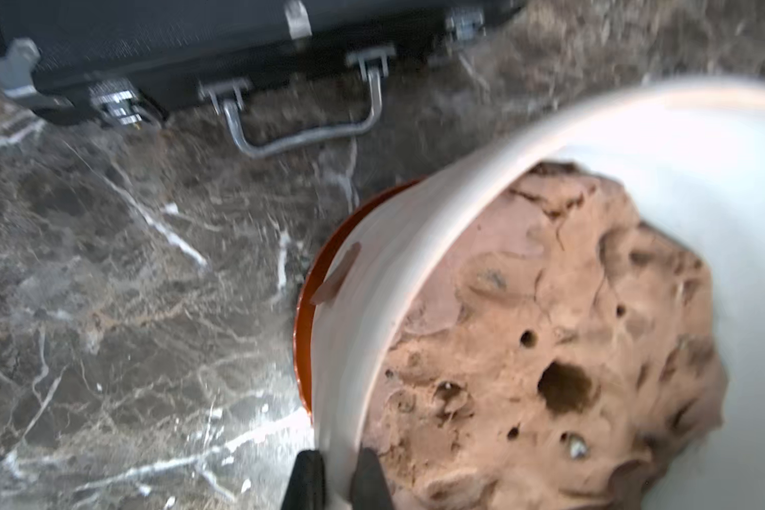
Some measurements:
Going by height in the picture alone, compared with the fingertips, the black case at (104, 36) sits higher.
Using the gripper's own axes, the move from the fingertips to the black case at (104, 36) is 4.6 inches left, 4.3 inches up and 5.5 inches forward.
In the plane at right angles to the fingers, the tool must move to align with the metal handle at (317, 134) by 0.6 inches left and 2.3 inches up.
